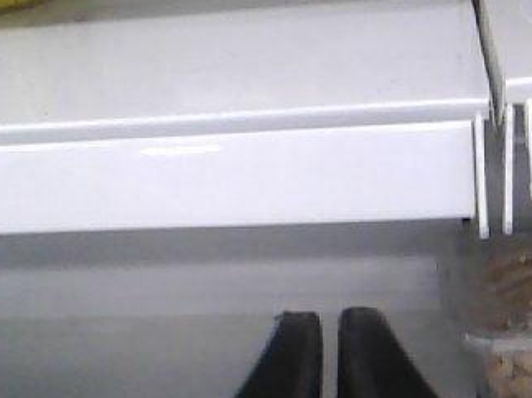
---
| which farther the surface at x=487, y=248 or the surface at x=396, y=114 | the surface at x=487, y=248 |
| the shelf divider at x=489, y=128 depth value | 23.6cm |
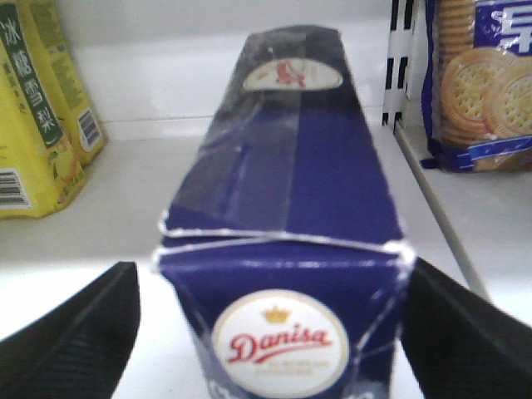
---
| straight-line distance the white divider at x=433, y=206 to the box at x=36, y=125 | 27.0cm |
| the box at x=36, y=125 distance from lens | 27.9cm |
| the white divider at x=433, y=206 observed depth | 27.0cm |
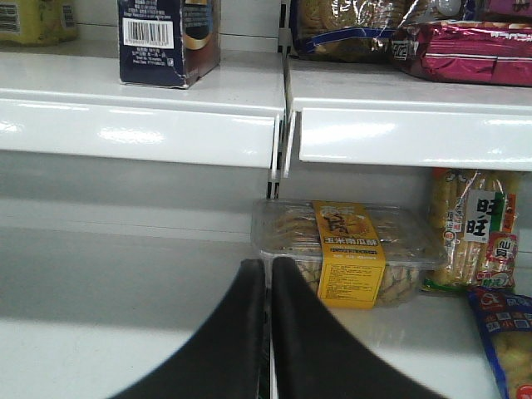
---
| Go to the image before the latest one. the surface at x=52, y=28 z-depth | 31.3cm |
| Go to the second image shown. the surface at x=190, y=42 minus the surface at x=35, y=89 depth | 6.4cm |
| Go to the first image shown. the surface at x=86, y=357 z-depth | 68.4cm |
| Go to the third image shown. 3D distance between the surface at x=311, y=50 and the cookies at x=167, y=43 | 23.1cm |
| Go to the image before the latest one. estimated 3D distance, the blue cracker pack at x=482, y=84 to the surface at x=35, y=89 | 29.3cm |
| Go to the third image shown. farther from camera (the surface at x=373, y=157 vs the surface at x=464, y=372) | the surface at x=464, y=372 |
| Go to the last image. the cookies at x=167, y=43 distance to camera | 25.0cm |
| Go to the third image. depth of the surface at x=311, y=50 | 44.5cm |
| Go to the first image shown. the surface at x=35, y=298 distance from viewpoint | 73.9cm |
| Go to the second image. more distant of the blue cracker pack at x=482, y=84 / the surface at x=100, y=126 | the surface at x=100, y=126 |
